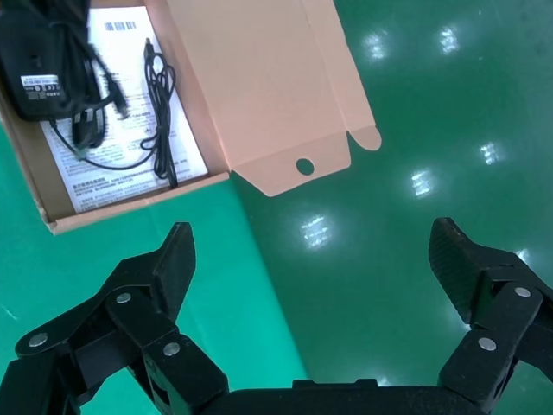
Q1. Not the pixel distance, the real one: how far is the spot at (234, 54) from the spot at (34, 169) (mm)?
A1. 245

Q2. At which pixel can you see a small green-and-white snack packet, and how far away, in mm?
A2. not in the image

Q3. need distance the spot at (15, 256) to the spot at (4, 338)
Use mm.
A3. 73

